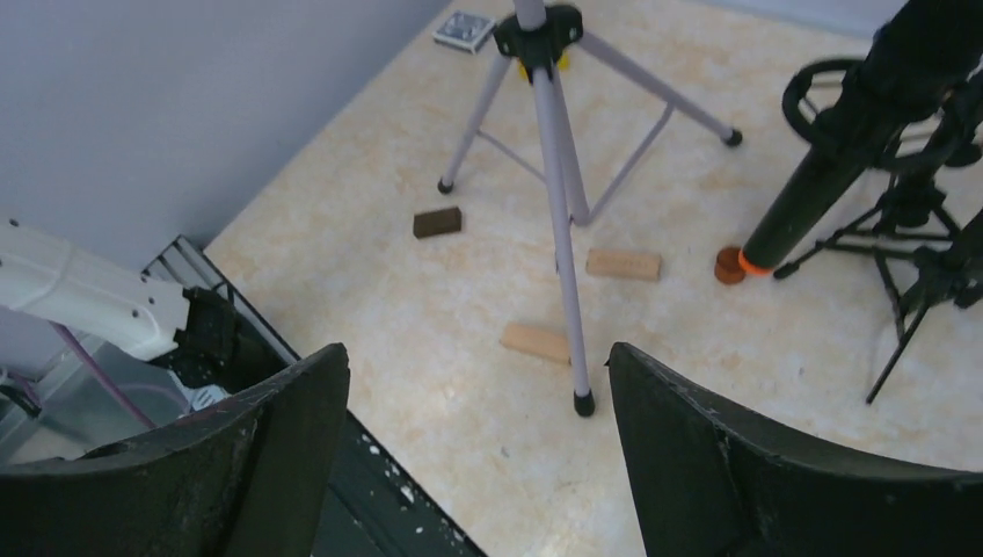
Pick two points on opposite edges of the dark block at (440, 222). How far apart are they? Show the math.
Actual size ≈ 6.4 cm
Opposite edges: (413, 227), (462, 218)
Size in the image = √((462 − 413)² + (227 − 218)²) = 50 px
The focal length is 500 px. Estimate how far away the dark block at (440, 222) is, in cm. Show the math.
Depth = focal length × actual size / size in the image = 500 × 6.4 / 50 = 64.0 cm
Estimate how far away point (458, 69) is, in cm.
77.0
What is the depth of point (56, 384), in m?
0.704
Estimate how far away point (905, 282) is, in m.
0.452
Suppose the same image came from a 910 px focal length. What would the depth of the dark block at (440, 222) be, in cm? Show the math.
Depth = focal length × actual size / size in the image = 910 × 6.4 / 50 = 116.5 cm
